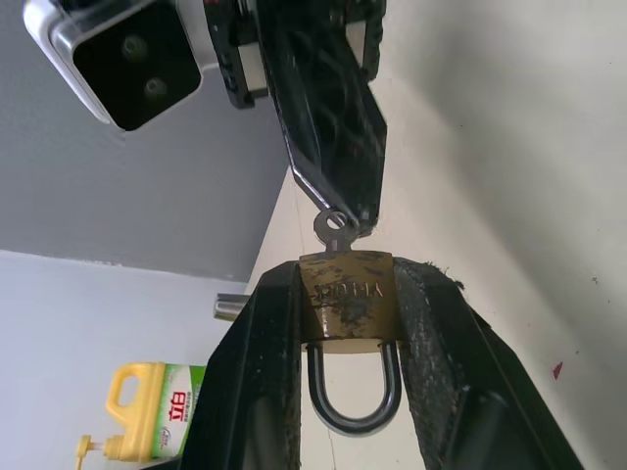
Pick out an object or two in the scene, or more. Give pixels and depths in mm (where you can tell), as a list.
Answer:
- brass padlock (348,300): 87 mm
- small silvery key (335,226)

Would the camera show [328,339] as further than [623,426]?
No

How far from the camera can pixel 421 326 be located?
73mm

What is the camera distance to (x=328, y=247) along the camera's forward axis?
10.1 cm

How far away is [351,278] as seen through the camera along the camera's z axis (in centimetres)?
8.9

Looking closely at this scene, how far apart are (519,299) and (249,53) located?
0.141 metres

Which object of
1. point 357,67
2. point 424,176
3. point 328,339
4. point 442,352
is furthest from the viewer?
point 424,176

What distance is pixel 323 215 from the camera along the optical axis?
0.339 feet

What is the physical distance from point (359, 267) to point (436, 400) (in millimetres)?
34

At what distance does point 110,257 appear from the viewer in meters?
0.790

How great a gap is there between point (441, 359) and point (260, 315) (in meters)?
0.032

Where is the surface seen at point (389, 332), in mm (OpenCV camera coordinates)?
(17, 21, 85)

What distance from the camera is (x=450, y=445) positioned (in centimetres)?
6.2

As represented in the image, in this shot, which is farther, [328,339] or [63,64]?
[63,64]

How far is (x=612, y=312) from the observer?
0.119 metres

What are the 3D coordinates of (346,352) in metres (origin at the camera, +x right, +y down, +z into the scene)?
(0.008, 0.028, 0.093)

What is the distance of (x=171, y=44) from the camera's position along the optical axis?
131mm

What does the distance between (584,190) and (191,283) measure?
2.635 feet
